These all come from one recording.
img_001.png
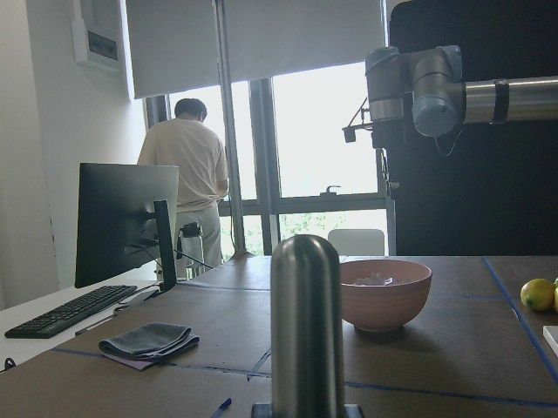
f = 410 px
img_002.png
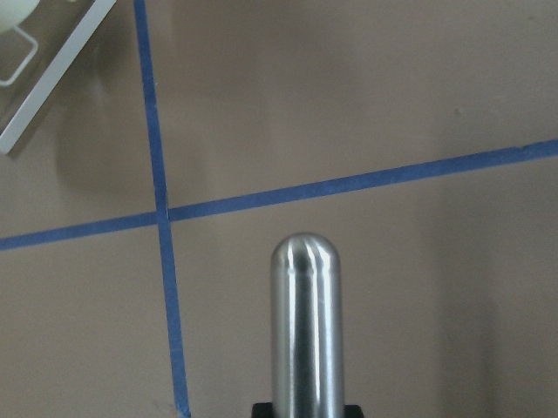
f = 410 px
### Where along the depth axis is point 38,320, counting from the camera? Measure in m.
0.308 m

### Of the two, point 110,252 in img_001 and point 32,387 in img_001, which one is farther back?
point 110,252 in img_001

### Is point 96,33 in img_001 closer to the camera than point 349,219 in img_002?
no

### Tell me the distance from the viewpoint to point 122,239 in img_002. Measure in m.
0.296 m

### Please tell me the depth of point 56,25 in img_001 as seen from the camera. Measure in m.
2.098 m

